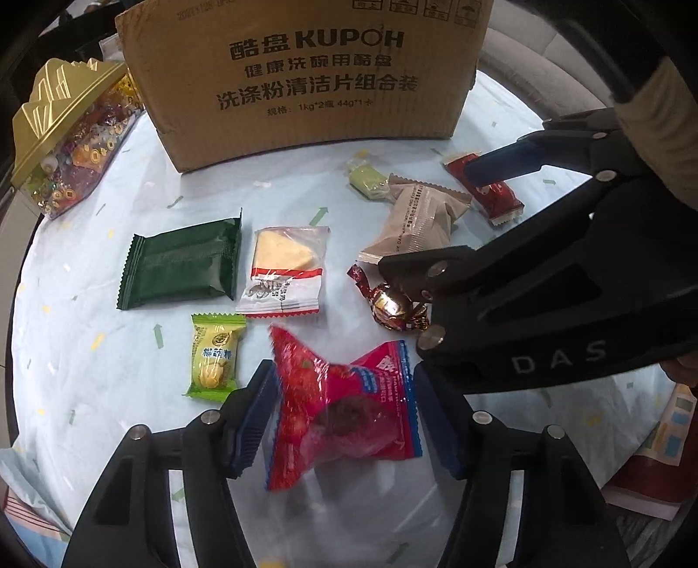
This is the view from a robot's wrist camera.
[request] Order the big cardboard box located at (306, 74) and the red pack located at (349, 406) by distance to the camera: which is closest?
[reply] red pack
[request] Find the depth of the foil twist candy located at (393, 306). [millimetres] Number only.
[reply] 121
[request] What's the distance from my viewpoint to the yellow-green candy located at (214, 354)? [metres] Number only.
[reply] 0.110
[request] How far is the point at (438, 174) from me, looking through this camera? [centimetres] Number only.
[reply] 17.3
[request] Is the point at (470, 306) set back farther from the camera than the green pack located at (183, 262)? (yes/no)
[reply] no
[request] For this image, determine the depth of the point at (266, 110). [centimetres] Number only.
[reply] 14.3
